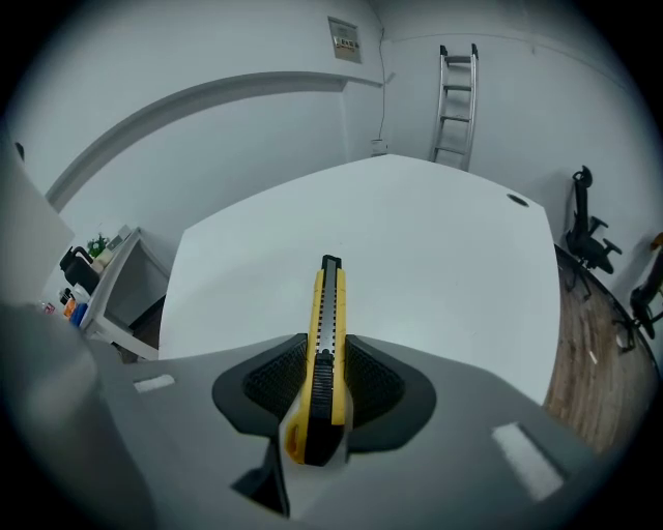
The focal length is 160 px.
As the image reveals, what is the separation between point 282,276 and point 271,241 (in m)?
0.09

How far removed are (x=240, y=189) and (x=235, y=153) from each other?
33.5 centimetres

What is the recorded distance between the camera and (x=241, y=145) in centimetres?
107.6

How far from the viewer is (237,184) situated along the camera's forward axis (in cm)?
123.8

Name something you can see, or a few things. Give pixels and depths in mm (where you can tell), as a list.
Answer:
- table (436, 239): 209 mm
- knife (325, 341)

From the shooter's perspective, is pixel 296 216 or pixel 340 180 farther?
pixel 340 180

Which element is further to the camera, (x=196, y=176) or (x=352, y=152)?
(x=352, y=152)

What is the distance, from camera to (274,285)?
18.6 cm

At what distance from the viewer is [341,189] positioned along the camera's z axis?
0.37 meters

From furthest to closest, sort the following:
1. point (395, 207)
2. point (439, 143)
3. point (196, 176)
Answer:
1. point (439, 143)
2. point (196, 176)
3. point (395, 207)

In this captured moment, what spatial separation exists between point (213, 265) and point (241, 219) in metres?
0.15

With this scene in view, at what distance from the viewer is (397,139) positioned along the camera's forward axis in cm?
182.7

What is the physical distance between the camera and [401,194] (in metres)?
0.33

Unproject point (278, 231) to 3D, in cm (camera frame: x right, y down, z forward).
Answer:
(-9.7, -5.5, 27.2)

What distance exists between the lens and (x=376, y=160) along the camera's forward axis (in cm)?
56.5

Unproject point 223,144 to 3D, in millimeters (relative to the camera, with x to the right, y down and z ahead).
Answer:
(-911, -990, 973)

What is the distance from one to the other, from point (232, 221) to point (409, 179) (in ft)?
1.58

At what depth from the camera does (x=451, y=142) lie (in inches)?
53.11
